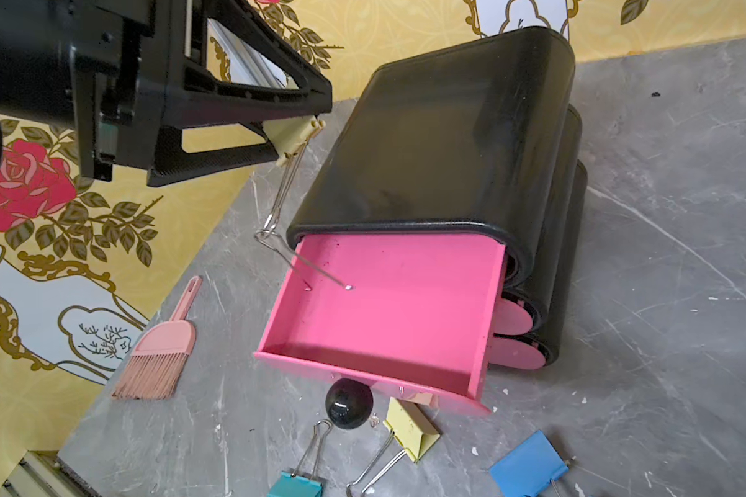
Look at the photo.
Can you estimate how long the blue clip @ [531, 465] is?
4.9 centimetres
